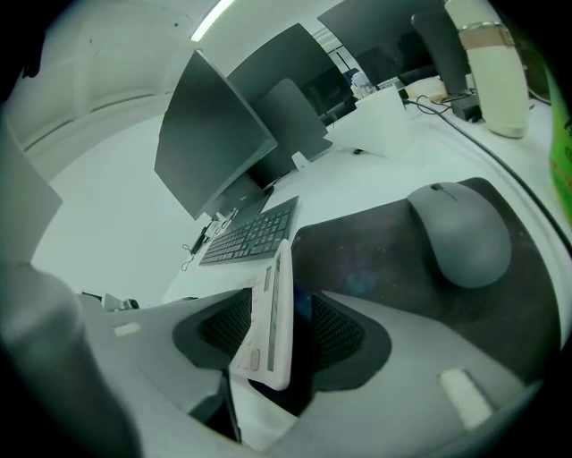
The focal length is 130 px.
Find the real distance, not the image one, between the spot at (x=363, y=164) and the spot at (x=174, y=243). Around 159.2 cm
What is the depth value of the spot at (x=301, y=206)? Around 25.8 cm
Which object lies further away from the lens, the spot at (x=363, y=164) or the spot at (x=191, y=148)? The spot at (x=191, y=148)
